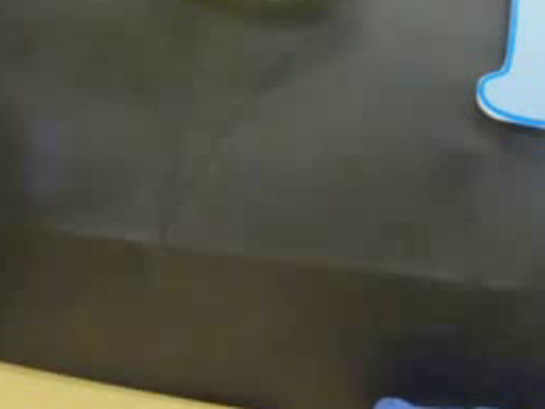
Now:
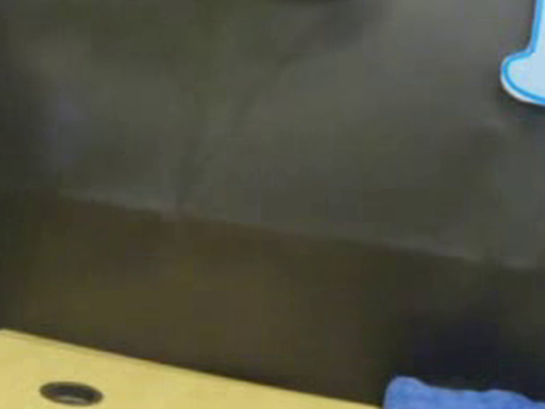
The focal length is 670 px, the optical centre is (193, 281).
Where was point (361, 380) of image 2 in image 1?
[347, 403]
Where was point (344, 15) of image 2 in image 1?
[320, 39]
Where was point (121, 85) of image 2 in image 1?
[100, 115]
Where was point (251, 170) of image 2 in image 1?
[230, 197]
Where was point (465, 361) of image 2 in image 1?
[450, 380]
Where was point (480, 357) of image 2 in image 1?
[465, 375]
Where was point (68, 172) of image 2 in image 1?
[50, 203]
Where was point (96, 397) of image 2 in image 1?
out of view
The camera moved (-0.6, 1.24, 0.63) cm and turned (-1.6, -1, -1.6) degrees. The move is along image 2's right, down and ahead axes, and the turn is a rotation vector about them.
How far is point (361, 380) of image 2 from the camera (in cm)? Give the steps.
Same point in image 1: (347, 403)
Lens distortion: too large to triangulate
Estimated depth ≈ 69.5 cm
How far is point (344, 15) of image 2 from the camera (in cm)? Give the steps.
Same point in image 1: (320, 39)
Lens distortion: too large to triangulate
Estimated depth ≈ 64.2 cm
